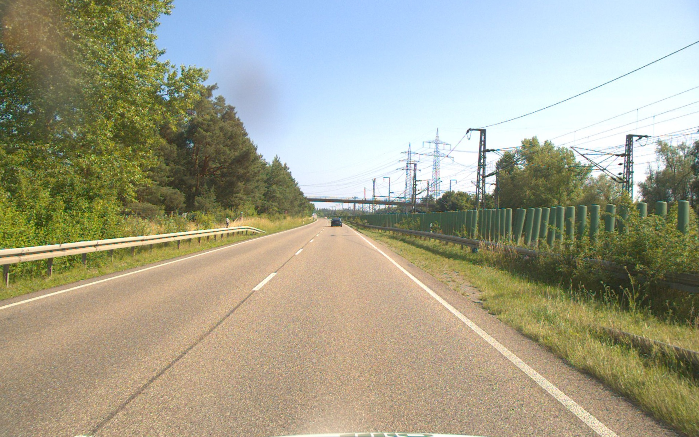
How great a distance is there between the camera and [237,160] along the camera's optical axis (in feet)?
230

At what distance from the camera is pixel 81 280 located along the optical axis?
13823 millimetres

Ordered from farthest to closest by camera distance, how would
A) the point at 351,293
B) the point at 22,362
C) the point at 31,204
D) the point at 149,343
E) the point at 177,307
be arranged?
the point at 31,204
the point at 351,293
the point at 177,307
the point at 149,343
the point at 22,362

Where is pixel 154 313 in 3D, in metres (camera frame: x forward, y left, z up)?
(9.26, 3.16, -1.48)

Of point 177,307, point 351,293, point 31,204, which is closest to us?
point 177,307

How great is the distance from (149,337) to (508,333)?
184 inches

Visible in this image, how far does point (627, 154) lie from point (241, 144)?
41.9 meters

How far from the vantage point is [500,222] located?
22.1 metres

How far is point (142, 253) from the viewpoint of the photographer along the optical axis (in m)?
21.7

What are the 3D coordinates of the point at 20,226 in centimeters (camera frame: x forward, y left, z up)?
(1629, 929, -31)

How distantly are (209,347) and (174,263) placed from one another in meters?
12.6

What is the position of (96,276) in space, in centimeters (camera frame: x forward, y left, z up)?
(1464, 644, -147)

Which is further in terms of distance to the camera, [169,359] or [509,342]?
[509,342]

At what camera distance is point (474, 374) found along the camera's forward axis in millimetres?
5781

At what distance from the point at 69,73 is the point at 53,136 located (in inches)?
377

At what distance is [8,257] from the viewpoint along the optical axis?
12293 millimetres

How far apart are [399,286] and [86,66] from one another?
14.8 m

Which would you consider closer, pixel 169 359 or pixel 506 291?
pixel 169 359

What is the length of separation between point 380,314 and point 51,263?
39.8ft

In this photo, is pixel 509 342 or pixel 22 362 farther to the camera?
pixel 509 342

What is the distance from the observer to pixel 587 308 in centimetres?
962

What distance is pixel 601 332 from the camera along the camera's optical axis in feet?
23.9

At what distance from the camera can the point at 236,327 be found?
26.9 feet
